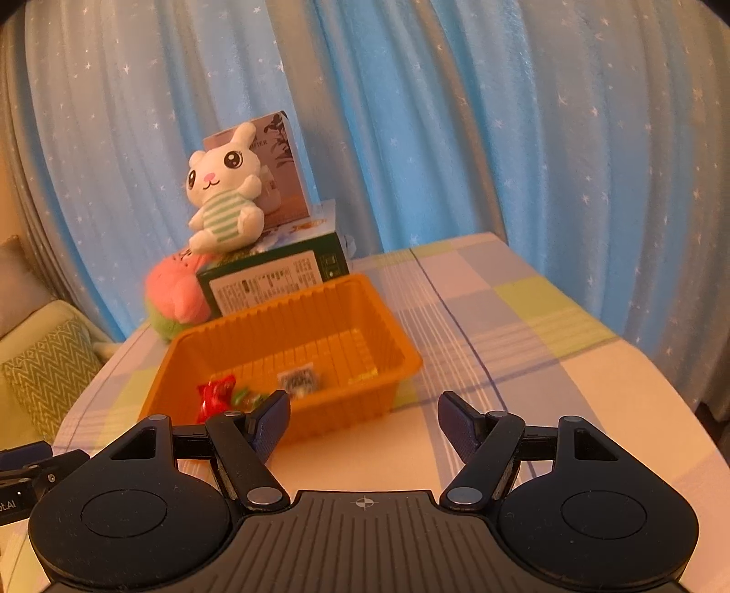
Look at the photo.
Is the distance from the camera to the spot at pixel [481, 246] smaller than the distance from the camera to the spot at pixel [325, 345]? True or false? false
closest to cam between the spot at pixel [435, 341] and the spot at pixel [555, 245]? The spot at pixel [435, 341] sits closer.
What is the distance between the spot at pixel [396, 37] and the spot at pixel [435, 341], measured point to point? About 0.615 metres apart.
